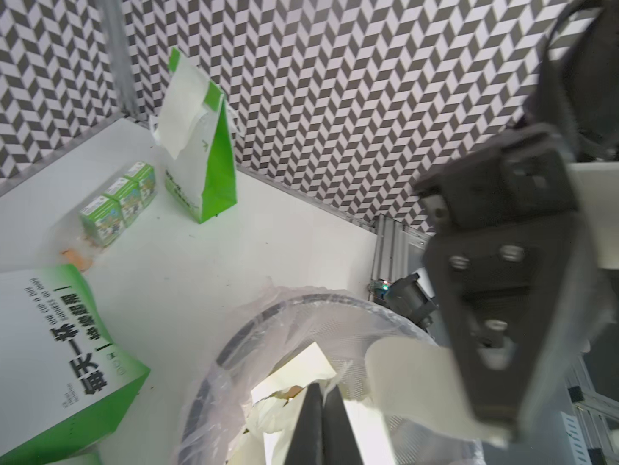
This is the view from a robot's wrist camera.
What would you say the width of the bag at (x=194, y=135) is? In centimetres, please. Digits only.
13.4
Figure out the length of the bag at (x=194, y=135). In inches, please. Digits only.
10.5
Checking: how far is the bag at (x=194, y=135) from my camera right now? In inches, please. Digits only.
18.1
